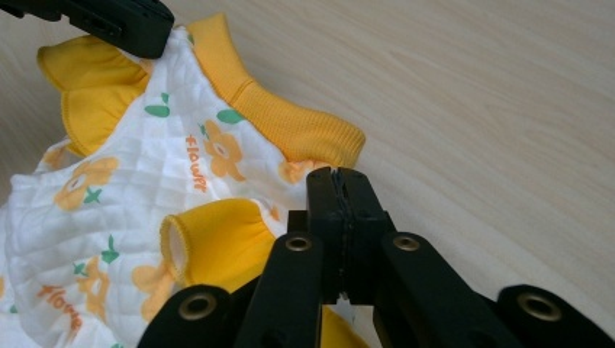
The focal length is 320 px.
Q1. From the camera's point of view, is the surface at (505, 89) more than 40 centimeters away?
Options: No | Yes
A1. No

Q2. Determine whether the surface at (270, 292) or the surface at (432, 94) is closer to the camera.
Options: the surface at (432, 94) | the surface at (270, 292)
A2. the surface at (270, 292)

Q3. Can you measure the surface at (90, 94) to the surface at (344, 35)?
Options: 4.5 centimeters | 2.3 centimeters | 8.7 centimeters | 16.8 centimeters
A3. 16.8 centimeters

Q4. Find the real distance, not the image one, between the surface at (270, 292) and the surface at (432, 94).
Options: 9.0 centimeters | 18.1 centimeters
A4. 18.1 centimeters

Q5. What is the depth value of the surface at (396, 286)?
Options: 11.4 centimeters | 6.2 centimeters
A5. 6.2 centimeters

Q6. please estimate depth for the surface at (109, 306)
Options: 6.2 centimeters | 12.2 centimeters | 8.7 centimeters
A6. 12.2 centimeters

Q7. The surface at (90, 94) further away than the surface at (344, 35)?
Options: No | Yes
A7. No

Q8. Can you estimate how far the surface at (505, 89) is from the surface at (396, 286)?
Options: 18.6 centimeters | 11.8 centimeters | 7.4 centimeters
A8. 18.6 centimeters

